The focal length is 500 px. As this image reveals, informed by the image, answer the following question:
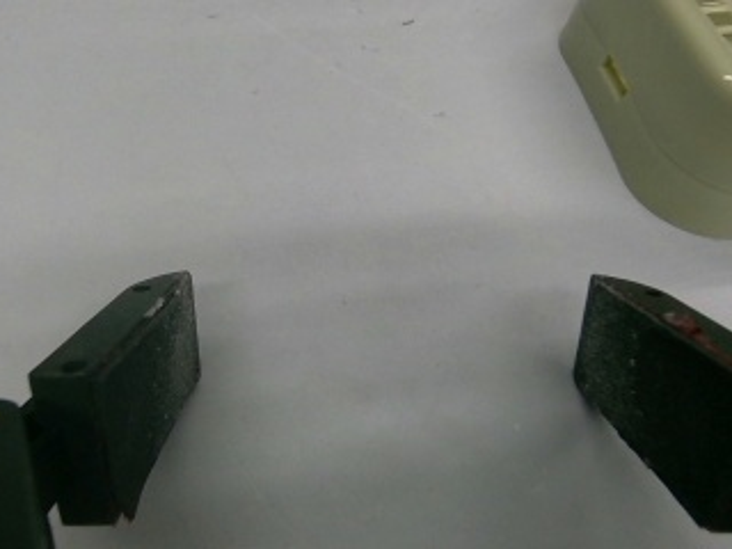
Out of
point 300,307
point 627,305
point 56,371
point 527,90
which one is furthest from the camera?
point 527,90

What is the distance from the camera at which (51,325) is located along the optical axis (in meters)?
0.104

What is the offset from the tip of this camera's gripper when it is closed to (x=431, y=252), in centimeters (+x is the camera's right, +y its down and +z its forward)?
(1.2, -1.3, 0.2)

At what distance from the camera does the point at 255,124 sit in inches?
5.26

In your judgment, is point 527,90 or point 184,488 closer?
point 184,488

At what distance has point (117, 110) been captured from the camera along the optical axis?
13.5 centimetres

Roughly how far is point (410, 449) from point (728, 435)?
50 millimetres

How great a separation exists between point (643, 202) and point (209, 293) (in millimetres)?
106

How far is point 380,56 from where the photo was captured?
14.8 centimetres

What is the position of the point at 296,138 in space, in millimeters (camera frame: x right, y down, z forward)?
(-19, -36, 132)

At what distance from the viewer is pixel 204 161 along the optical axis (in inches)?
5.00

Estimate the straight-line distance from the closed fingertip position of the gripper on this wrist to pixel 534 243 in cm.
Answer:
3.9

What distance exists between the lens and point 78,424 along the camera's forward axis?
0.059 m

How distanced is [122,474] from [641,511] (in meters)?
0.088

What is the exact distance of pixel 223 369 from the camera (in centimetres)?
10.1

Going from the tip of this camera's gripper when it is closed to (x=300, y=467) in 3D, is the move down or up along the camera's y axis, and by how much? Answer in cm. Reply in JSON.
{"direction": "down", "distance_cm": 2.9}

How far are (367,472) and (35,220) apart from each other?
99 mm

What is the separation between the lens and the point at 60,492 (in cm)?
6.1

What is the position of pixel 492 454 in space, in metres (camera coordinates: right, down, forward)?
(0.024, 0.034, 0.096)

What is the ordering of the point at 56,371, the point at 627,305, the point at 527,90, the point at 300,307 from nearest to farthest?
the point at 56,371, the point at 627,305, the point at 300,307, the point at 527,90

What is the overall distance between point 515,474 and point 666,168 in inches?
3.03

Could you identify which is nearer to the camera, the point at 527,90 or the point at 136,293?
the point at 136,293

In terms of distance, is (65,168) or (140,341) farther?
(65,168)

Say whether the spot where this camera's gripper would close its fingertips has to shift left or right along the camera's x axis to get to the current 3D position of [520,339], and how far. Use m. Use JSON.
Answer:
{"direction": "right", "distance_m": 0.029}

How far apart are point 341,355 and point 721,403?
0.063m

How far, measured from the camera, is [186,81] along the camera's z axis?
0.141 metres

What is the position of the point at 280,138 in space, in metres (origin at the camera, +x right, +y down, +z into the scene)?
(-0.023, -0.036, 0.132)
